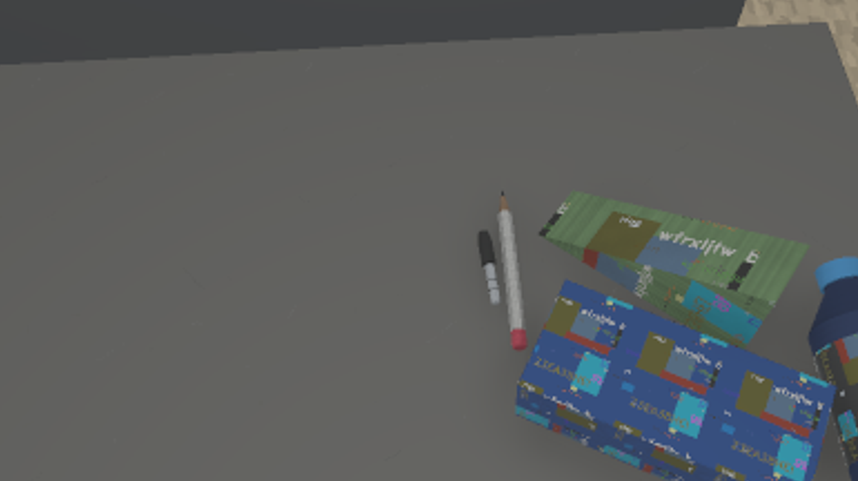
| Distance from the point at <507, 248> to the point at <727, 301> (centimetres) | 15.5 |
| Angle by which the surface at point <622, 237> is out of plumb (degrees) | 62 |
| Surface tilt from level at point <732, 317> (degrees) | 90 |
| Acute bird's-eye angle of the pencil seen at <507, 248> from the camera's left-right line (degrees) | 87 |
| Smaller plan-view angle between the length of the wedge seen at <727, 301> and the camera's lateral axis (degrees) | 38 |
